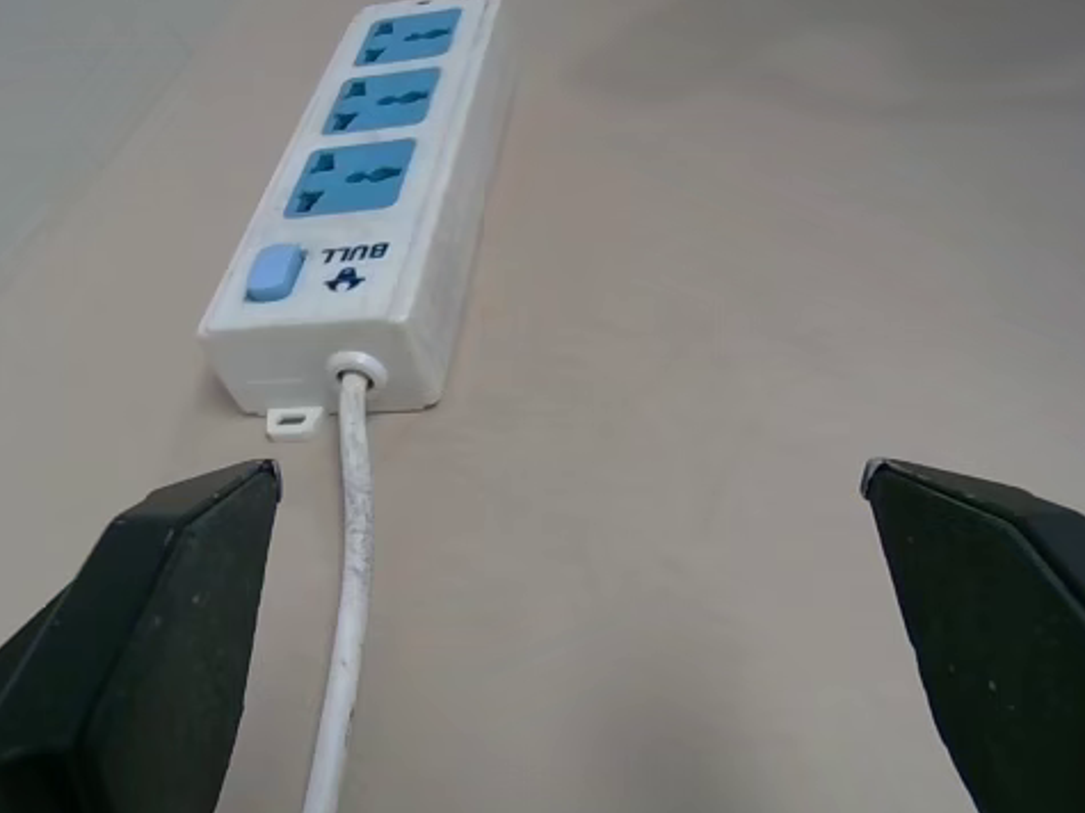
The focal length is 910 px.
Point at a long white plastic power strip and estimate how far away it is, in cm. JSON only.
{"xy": [366, 197], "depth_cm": 24.3}
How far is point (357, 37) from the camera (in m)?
0.31
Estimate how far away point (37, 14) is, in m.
0.49
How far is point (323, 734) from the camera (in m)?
0.18
